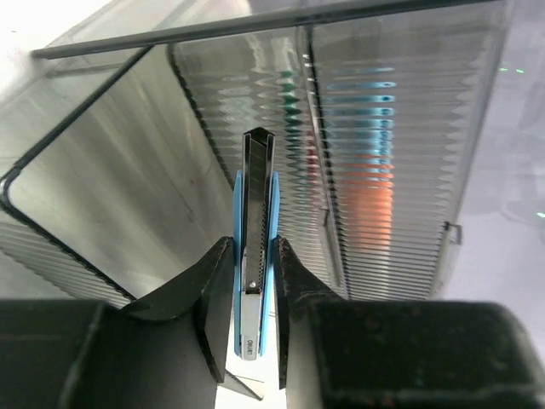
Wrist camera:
At which pixel can you see the light blue utility knife, and how far away, in millimetres? It may not be in the frame, in which case answer missing.
(254, 221), 128 millimetres
Could you check if the spot at pixel (317, 167) is closer to the camera than 100 millimetres?
nope
